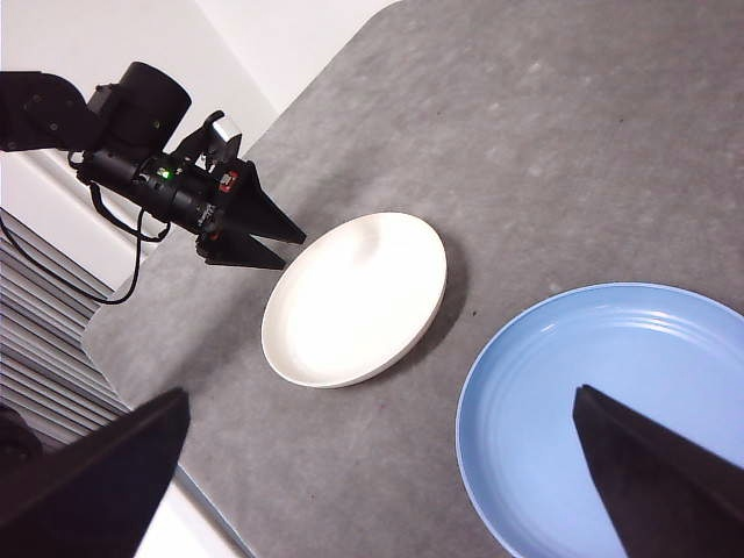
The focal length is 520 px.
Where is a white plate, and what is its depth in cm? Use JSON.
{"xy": [355, 297], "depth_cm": 51.4}
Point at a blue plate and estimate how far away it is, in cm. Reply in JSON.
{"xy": [544, 407], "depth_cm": 35.6}
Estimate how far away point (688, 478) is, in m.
0.083
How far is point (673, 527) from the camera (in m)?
0.087
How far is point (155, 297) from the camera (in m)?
0.711
